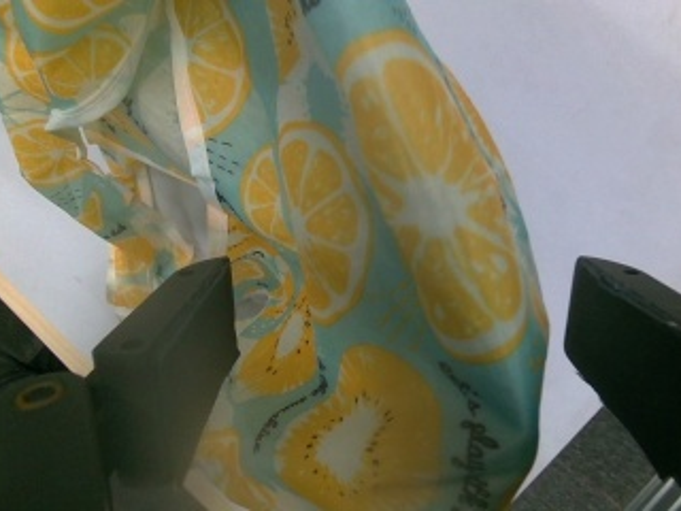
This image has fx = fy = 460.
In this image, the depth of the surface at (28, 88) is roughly 18.2 cm.
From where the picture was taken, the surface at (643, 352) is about 7.6 cm away.
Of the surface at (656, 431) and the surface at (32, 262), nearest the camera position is the surface at (656, 431).
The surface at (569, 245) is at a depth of 32.0 cm.
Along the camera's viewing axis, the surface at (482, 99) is 32.6 cm out.
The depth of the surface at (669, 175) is 31.7 cm.
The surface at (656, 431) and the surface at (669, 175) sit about 31.5 cm from each other.
